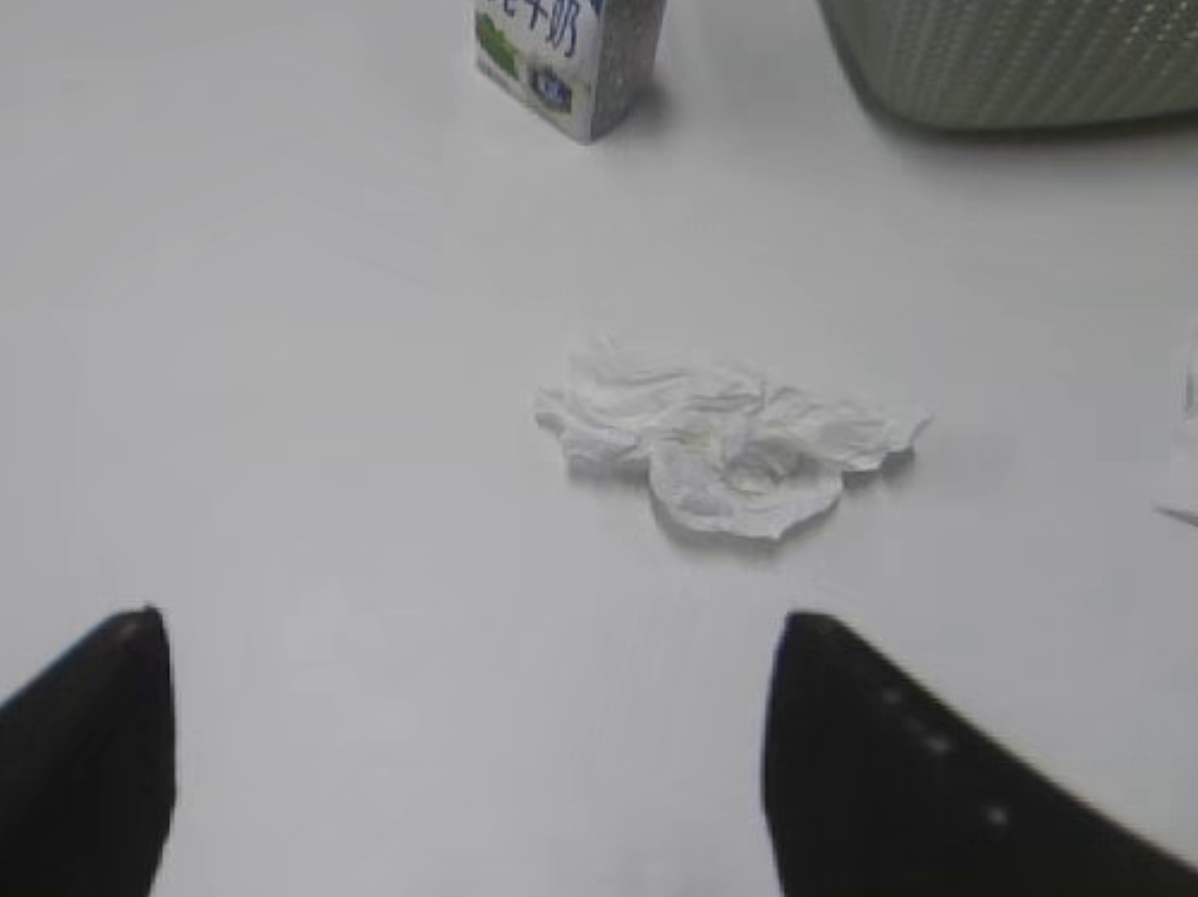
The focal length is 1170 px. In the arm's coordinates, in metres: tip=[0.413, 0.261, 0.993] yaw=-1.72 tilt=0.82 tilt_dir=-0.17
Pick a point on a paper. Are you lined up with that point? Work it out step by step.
Paper: pixel (742, 453)
Going straight down, the gripper lands at: (438, 883)
Gap right in the image ≈ 0.096 m
Gap up in the image ≈ 0.128 m
Image right, in the arm's axes = (cos(yaw), sin(yaw)) = (cos(-1.72), sin(-1.72)) = (-0.149, -0.989)
Image up, in the arm's axes = (-sin(yaw), cos(yaw)) = (0.989, -0.149)
Move = gap right × image right + gap up × image up = 0.096 × (-0.149, -0.989) + 0.128 × (0.989, -0.149) = (0.112, -0.114) m
Target = tip + move = (0.413, 0.261) + (0.112, -0.114) = (0.525, 0.147) m
Distance to move = √(0.112² + (-0.114)²) = 0.160 m
Lined up (within 0.02 m)? 0.160 ≥ 0.02, so no
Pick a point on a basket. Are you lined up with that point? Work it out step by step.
Basket: pixel (976, 10)
Going straight down, the gripper lands at: (438, 883)
Gap right in the image ≈ 0.171 m
Gap up in the image ≈ 0.260 m
Image right, in the arm's axes = (cos(yaw), sin(yaw)) = (cos(-1.72), sin(-1.72)) = (-0.149, -0.989)
Image up, in the arm's axes = (-sin(yaw), cos(yaw)) = (0.989, -0.149)
Move = gap right × image right + gap up × image up = 0.171 × (-0.149, -0.989) + 0.260 × (0.989, -0.149) = (0.232, -0.208) m
Target = tip + move = (0.413, 0.261) + (0.232, -0.208) = (0.645, 0.053) m
Distance to move = √(0.232² + (-0.208)²) = 0.312 m
Lined up (within 0.02 m)? 0.312 ≥ 0.02, so no
